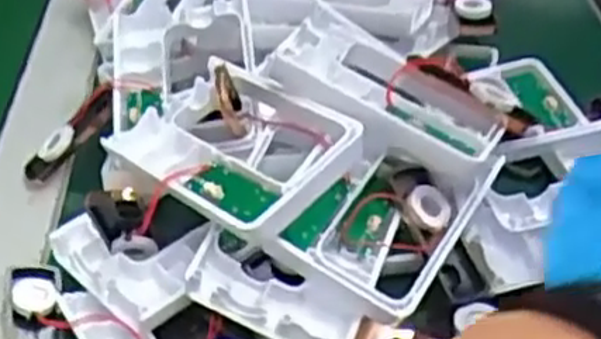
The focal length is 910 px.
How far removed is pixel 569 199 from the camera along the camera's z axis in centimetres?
31.8

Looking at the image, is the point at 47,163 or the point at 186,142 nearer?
the point at 186,142

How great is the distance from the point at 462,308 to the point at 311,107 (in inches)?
3.97

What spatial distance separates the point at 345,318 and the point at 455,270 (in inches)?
2.01

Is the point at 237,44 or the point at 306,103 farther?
the point at 237,44

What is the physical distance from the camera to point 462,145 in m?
0.378

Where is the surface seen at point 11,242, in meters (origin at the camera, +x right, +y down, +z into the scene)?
(-0.134, 0.034, 0.412)

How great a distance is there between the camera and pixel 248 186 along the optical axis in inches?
13.70

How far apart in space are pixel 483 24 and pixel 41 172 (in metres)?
0.240

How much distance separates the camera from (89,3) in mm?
553

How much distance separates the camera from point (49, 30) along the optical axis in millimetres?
542

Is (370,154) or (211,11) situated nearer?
(370,154)

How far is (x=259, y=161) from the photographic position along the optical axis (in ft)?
1.294

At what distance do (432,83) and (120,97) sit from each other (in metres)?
0.143

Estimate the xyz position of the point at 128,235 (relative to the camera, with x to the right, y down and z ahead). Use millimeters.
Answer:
(-71, 27, 371)

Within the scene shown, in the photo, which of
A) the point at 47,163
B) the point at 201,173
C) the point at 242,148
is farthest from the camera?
the point at 47,163

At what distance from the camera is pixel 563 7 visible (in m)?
0.590

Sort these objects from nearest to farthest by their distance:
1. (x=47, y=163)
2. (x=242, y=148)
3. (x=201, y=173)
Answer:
1. (x=201, y=173)
2. (x=242, y=148)
3. (x=47, y=163)

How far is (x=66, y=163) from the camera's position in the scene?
44.4 centimetres

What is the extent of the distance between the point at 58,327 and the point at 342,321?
114 millimetres

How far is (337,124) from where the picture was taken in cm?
36.0

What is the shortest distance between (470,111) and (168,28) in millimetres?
149

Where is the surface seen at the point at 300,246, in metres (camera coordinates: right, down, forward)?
(0.000, 0.030, 0.351)
